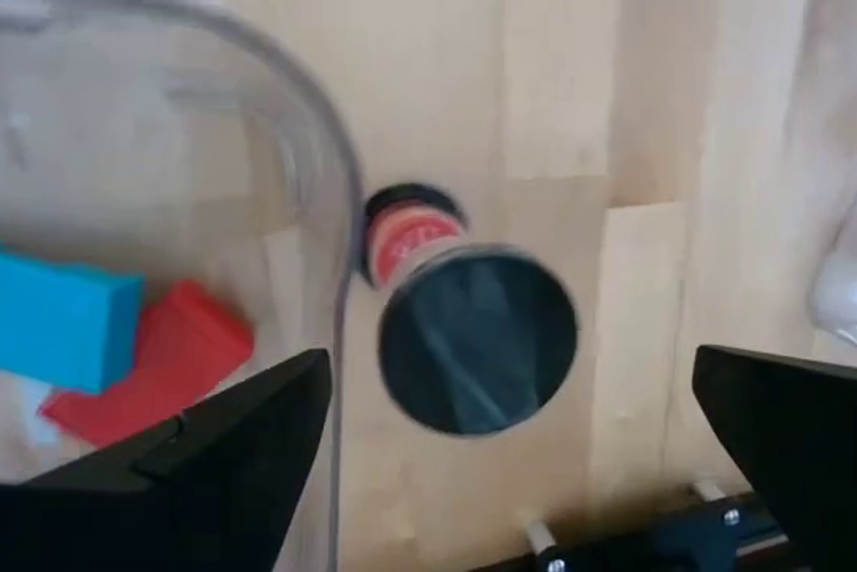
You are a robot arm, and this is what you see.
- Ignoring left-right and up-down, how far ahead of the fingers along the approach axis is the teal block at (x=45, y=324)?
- about 4.1 cm
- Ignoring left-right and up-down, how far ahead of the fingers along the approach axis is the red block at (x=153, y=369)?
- about 5.7 cm
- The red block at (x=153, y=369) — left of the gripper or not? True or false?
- true
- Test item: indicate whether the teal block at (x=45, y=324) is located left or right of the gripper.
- left
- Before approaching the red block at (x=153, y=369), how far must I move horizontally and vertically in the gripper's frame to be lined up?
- 11.8 cm left / 3.2 cm down
